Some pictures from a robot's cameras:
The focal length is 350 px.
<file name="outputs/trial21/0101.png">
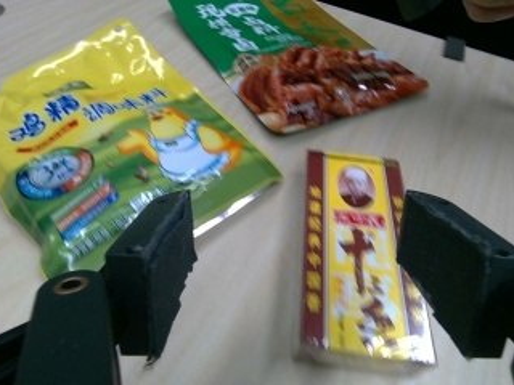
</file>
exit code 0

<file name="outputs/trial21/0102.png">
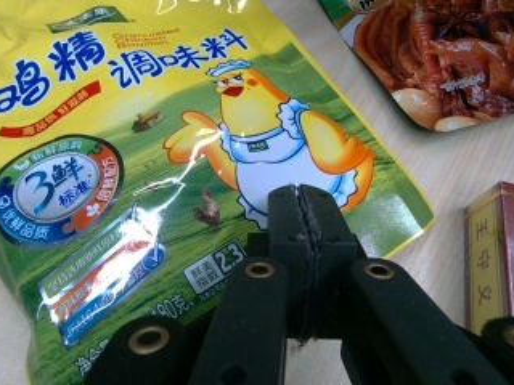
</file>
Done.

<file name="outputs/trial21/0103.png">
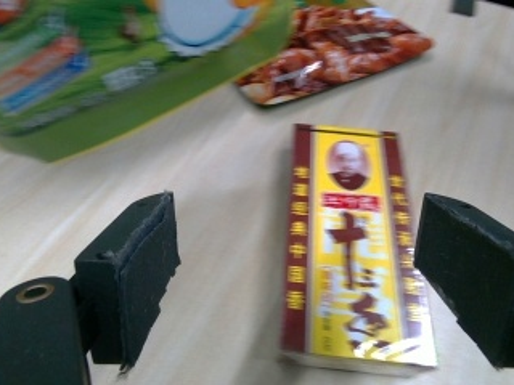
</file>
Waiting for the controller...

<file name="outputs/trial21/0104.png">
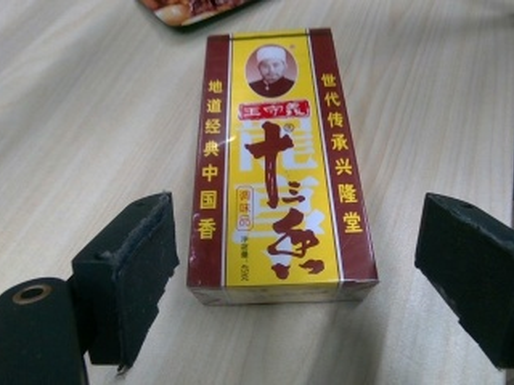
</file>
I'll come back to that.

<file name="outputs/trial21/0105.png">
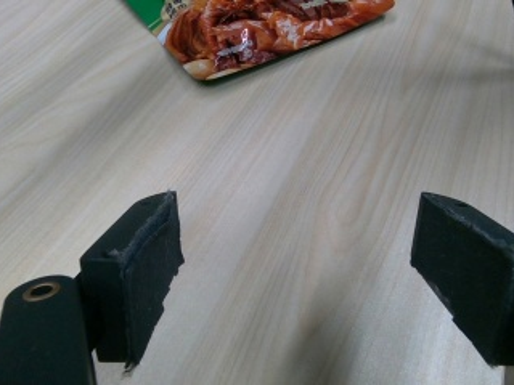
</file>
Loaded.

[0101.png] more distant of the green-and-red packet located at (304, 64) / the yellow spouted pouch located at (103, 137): The green-and-red packet.
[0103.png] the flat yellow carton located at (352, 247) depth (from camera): 0.15m.
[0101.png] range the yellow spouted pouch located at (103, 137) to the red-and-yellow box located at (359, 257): 0.17m.
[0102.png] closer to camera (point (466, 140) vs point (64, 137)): Point (64, 137).
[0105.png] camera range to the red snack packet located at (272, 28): 0.24m.
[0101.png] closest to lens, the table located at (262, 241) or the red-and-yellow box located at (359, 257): The red-and-yellow box.
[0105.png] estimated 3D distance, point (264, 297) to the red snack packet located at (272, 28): 0.18m.
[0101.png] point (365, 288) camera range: 0.16m.
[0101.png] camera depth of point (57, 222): 0.18m.
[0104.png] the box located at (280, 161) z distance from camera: 0.13m.
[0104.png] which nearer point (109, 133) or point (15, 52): Point (109, 133).
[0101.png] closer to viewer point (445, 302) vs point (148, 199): Point (445, 302).
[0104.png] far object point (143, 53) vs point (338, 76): Point (143, 53).
